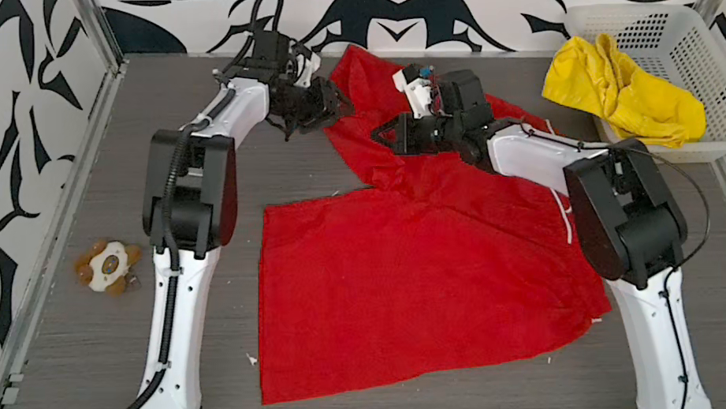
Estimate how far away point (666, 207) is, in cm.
62.1
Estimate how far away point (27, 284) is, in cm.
97.9
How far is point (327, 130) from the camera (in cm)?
108.9
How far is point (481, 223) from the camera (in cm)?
96.4
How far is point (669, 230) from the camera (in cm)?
61.8
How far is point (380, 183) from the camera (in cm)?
99.9
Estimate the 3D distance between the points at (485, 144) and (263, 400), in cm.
46.3
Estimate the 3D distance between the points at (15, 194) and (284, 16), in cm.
57.5
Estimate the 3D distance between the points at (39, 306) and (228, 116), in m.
0.480
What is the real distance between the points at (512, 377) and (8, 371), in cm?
74.3
